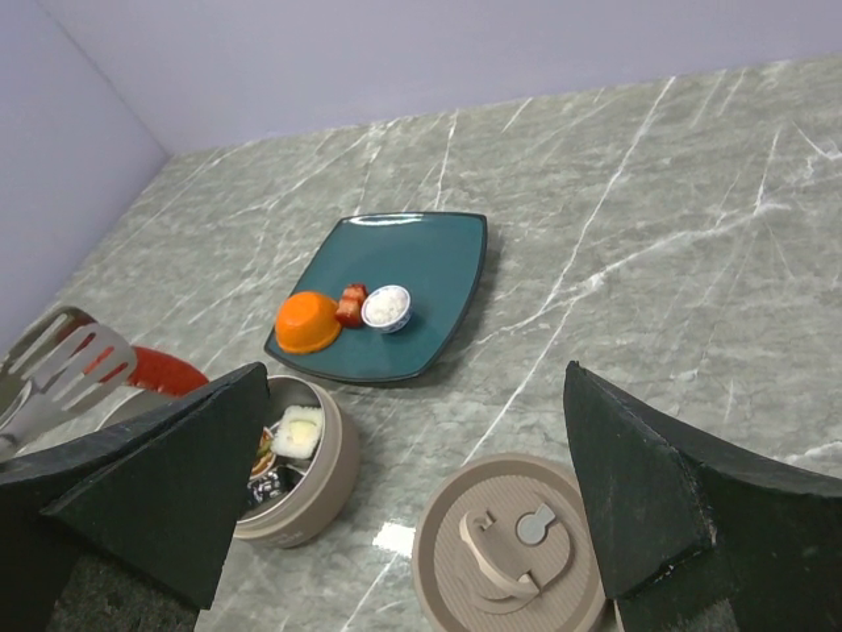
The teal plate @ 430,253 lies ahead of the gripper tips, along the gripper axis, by 26 centimeters.
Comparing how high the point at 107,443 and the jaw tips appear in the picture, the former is lower.
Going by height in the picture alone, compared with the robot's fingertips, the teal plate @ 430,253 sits higher.
